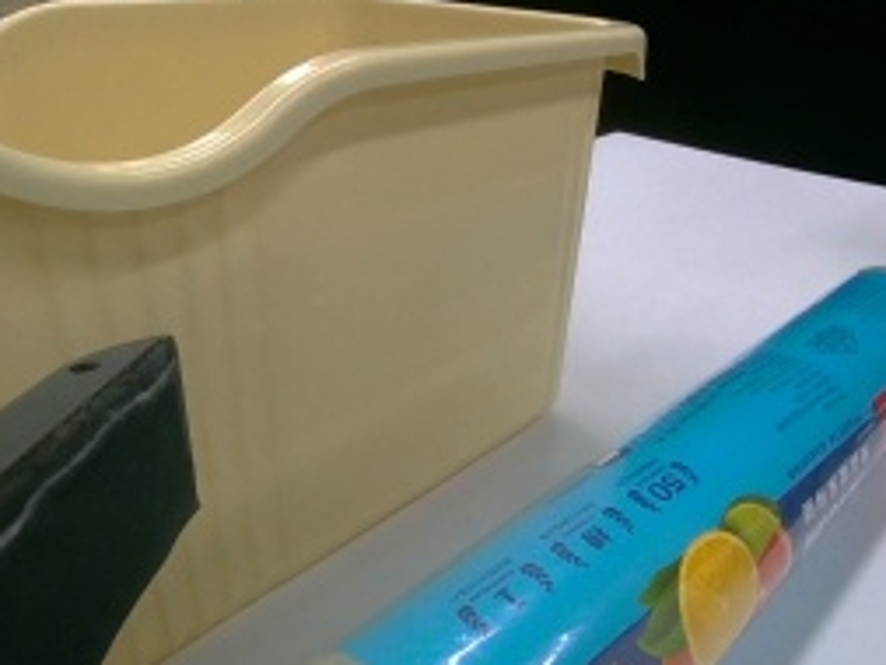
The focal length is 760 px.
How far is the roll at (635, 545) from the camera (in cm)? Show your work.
Actual span ≈ 5.4 cm
Edges: (585, 475), (718, 660)
Span in pixels = √((718 − 585)² + (660 − 475)²) = 228 px
Distance = focal length × actual span ÷ span in pixels = 760 × 5.4 ÷ 228 = 18.0 cm
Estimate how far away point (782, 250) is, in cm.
51.0
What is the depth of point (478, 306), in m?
0.252
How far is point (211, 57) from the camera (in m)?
0.305
